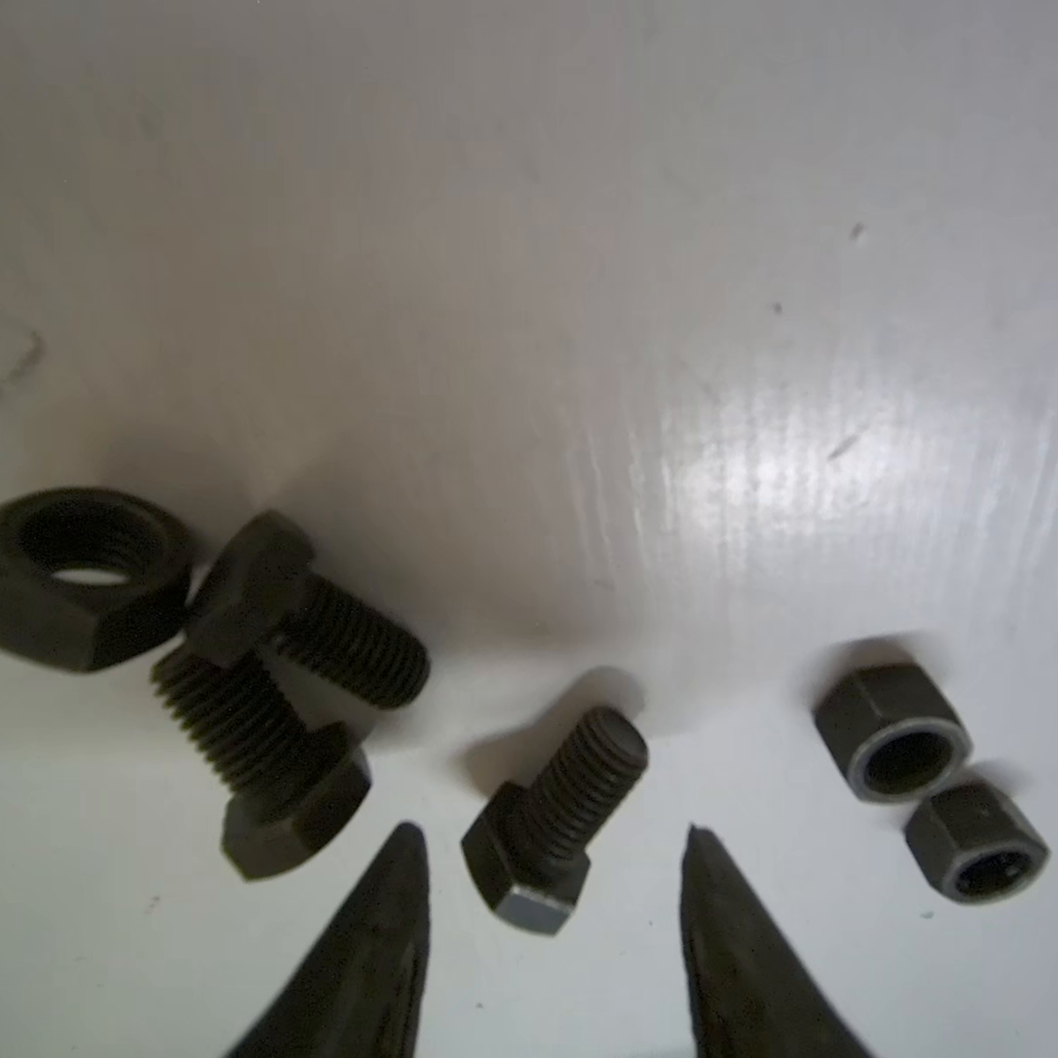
<question>how long is the short black hex-head bolt seen at x=526, y=839
Give it in centimetres.</question>
<answer>approximately 4.0 cm</answer>
